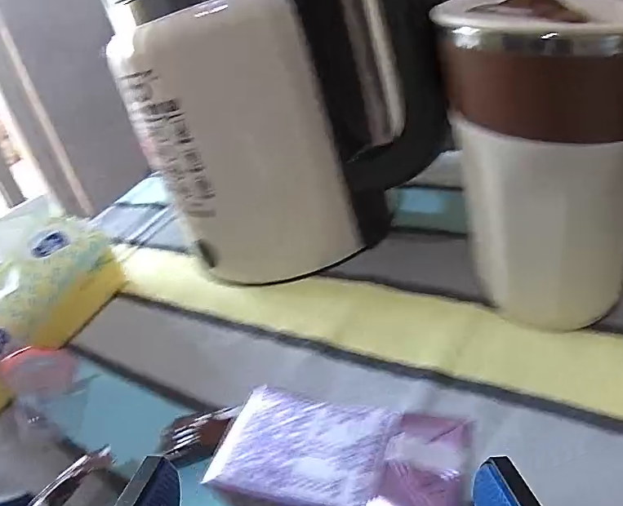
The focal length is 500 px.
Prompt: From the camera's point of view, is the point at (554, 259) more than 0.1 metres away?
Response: yep

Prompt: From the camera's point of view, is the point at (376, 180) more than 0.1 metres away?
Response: yep

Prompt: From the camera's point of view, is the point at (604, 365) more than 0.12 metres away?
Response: yep

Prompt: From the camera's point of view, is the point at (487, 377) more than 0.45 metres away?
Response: nope

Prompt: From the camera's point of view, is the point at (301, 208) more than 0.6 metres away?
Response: nope

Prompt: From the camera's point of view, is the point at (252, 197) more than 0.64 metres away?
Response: nope

